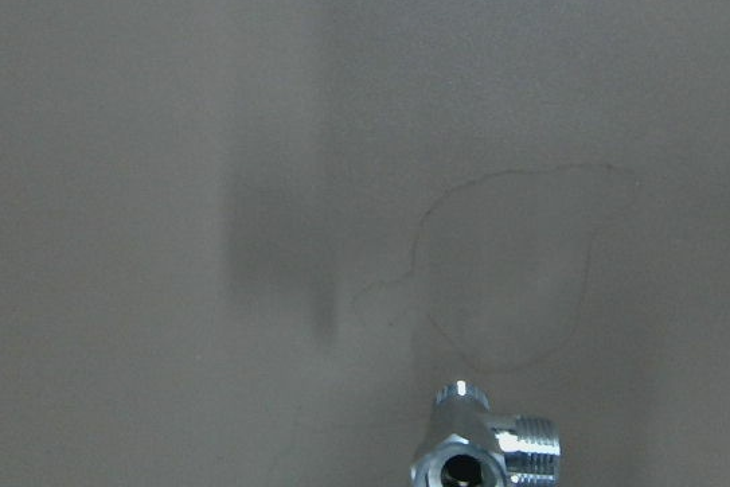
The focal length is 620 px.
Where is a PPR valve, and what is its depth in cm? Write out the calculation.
Position in the image: (473, 447)
Edges: (426, 433), (557, 433)
Span in pixels = 557 - 426 = 131 px
Physical span ≈ 3.9 cm
Distance = focal length × physical span / span in pixels = 620 × 3.9 / 131 = 18.5 cm
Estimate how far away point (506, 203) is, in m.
0.221
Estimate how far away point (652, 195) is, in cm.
21.9
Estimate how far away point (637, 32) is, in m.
0.221
